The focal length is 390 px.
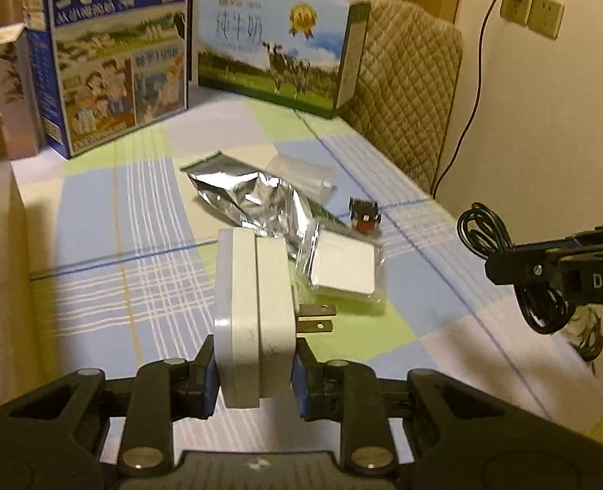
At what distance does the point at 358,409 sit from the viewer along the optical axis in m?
0.079

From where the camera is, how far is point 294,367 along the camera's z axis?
0.407 feet

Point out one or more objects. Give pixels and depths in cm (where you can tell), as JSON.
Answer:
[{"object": "white plug adapter", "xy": [255, 306], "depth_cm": 12.4}, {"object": "white square", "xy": [345, 266], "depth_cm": 33.4}, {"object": "cable", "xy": [539, 308]}]

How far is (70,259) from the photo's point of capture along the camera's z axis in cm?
33.6

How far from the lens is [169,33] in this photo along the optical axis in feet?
1.594

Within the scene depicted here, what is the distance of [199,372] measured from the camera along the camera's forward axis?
106 millimetres

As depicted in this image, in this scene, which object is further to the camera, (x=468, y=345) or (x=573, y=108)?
(x=573, y=108)

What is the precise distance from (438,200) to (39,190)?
101.8 centimetres

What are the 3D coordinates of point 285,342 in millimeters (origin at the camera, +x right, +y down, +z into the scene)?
(-5, 31, 121)

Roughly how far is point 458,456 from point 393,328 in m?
0.284

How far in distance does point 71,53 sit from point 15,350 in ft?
1.227

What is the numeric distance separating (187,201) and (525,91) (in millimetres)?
798

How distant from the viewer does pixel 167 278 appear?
0.341 m

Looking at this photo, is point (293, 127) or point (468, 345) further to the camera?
point (293, 127)

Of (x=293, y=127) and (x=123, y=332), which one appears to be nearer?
(x=123, y=332)

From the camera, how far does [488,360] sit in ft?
1.042

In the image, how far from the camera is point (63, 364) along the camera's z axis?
25.6 centimetres

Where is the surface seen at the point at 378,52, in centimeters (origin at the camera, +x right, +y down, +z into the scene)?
(17.7, -41.9, 77.5)
